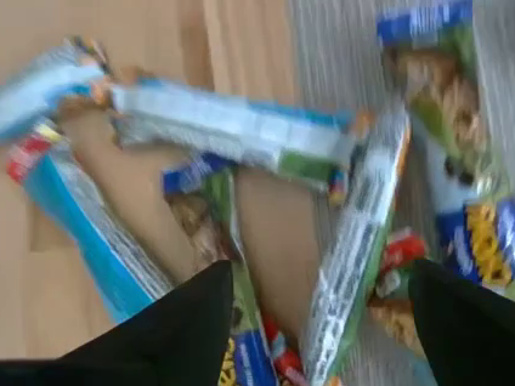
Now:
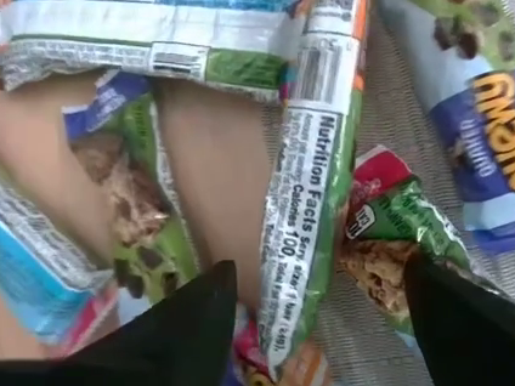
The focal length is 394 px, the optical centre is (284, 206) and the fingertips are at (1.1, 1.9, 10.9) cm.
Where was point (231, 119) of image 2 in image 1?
[288, 194]
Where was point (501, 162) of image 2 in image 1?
[478, 265]
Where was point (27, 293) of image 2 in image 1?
[127, 305]
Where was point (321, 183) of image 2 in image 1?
[360, 269]
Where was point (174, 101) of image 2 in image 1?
[246, 174]
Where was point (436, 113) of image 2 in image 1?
[438, 221]
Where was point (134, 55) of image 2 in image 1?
[226, 146]
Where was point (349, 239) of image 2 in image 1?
[379, 298]
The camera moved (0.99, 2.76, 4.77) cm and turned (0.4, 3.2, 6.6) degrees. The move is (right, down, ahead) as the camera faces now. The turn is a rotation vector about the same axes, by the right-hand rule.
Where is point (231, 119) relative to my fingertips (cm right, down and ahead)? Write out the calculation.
In image 1: (288, 194)
Lens distortion: small
With the camera's turn undone = (288, 194) rotated by (-0.4, -3.2, -6.6) degrees = (265, 198)
Shift in y = 198 - 119 = 79 px
Pixels from centre = 198 - 206 = -8 px
Depth = (focal length × move down - pixels from centre × move ahead) / shift = (394 × 2.76 - (-8) × 4.77) / 79 = (1087.44 - (-38.16)) / 79 = 1125.6 / 79 = 14.2 cm
Right of the camera = (x - centre x) × depth / focal length = (231 - 284) × 14.2 / 394 = -1.9 cm
Down from the camera = (y - centre y) × depth / focal length = (119 - 206) × 14.2 / 394 = -3.1 cm
From the fingertips = (right, down, depth) - fingertips = (-1.9, -3.1, 14.2) - (1.1, 1.9, 10.9) = (-3.0, -5.0, 3.3) cm
Between the fingers? no
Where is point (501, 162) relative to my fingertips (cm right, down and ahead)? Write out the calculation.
In image 1: (478, 265)
Lens distortion: small
With the camera's turn undone = (478, 265) rotated by (-0.4, -3.2, -6.6) degrees = (457, 245)
Shift in y = 245 - 162 = 83 px
Pixels from centre = 245 - 206 = 39 px
Depth = (focal length × move down - pixels from centre × move ahead) / shift = (394 × 2.76 - 39 × 4.77) / 83 = (1087.44 - 186.03) / 83 = 901.41 / 83 = 10.9 cm
Right of the camera = (x - centre x) × depth / focal length = (501 - 284) × 10.9 / 394 = 6.0 cm
Down from the camera = (y - centre y) × depth / focal length = (162 - 206) × 10.9 / 394 = -1.2 cm
From the fingertips = (right, down, depth) - fingertips = (6.0, -1.2, 10.9) - (1.1, 1.9, 10.9) = (4.9, -3.1, 0.0) cm
Between the fingers? no
